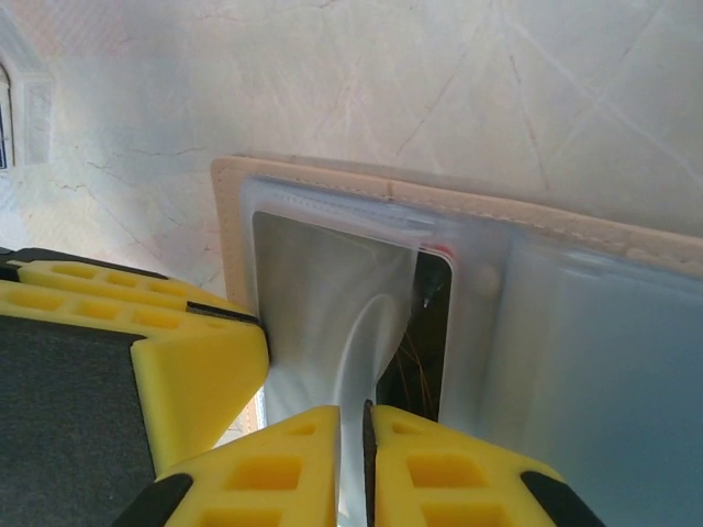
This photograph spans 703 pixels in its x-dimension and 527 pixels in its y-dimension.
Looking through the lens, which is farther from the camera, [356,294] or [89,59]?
[89,59]

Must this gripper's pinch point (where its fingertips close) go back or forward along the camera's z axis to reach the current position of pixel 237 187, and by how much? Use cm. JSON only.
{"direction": "forward", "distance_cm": 2.8}

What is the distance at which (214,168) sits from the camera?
0.410 ft

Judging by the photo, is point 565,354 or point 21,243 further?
point 21,243

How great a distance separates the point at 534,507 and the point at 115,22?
163 mm

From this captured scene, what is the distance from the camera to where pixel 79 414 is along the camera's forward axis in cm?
8.1

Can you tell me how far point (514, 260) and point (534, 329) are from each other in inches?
0.54

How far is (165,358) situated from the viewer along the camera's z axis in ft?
0.280

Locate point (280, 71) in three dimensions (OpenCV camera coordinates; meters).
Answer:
(-0.015, -0.044, 0.098)

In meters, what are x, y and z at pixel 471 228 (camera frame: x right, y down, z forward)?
(0.023, -0.007, 0.081)

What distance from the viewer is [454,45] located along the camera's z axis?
0.072 m

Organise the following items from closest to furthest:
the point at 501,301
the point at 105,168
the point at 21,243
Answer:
the point at 501,301, the point at 105,168, the point at 21,243

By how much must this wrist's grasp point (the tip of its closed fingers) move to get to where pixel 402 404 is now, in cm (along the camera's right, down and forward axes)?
(1.1, -0.3, 0.6)

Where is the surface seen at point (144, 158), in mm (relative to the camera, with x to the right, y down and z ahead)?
(-71, -37, 150)

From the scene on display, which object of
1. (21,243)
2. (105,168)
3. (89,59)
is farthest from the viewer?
(21,243)

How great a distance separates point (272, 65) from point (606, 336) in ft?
0.288

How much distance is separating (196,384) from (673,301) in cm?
8.9

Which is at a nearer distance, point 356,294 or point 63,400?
point 63,400

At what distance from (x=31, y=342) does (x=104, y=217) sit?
13.0 cm

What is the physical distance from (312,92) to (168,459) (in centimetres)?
8.3

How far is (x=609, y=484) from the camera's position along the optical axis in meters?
0.080

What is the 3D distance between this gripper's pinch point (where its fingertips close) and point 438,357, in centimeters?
2.4

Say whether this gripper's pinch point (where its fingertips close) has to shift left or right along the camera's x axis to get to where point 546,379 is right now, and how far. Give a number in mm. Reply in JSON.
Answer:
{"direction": "right", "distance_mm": 36}

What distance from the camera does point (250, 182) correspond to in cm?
11.6

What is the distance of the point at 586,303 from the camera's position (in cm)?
7.2

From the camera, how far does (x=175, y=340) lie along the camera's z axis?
3.48 inches

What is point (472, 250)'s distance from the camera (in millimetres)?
82
